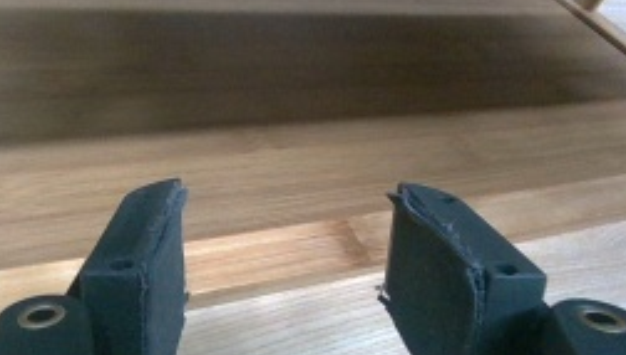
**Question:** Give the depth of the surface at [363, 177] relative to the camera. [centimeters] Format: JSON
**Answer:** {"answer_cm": 23.4}

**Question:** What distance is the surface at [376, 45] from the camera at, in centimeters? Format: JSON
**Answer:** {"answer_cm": 31.9}

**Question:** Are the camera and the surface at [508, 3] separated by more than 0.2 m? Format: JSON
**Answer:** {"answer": true}

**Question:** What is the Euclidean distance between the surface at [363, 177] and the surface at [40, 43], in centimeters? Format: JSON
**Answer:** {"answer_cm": 15.7}

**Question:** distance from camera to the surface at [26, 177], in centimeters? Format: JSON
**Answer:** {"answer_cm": 17.9}

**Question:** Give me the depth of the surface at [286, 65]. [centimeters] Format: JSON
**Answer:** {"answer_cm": 27.8}

